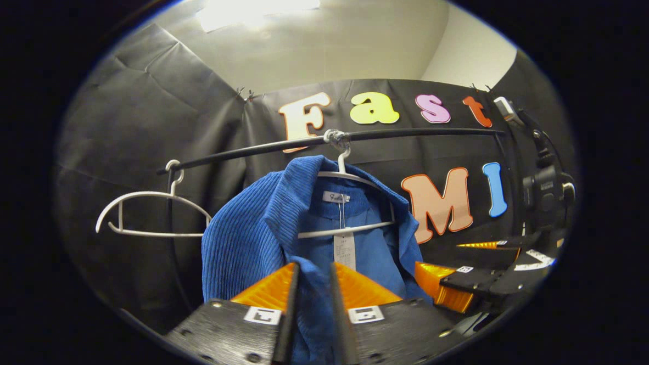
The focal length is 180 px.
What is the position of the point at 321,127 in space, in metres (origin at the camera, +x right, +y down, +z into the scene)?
(-0.011, -0.271, 0.730)

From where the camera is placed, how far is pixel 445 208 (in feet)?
1.90

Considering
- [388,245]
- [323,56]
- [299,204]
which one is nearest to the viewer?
[299,204]

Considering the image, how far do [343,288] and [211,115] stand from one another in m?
0.79

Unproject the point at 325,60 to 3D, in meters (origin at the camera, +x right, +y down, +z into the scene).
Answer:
(0.031, -1.344, 1.312)

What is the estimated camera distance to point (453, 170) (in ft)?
1.97

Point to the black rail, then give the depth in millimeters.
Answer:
(403, 132), 292 millimeters

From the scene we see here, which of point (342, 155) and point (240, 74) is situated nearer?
point (342, 155)

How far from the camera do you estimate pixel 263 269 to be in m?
0.13

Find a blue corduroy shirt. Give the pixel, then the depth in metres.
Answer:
(249,240), 0.141 metres

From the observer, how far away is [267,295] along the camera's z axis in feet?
0.24

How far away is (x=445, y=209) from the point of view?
579mm

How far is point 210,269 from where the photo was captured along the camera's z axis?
0.349ft

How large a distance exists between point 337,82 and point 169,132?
81.7 cm

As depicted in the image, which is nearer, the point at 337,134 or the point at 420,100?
the point at 337,134

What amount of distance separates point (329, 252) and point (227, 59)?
6.351ft

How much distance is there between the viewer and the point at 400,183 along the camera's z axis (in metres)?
0.64

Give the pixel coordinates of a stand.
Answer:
[271,148]

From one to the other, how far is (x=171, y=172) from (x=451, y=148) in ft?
3.22

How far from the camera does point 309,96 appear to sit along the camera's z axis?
78.6cm

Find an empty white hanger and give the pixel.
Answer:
(150, 215)
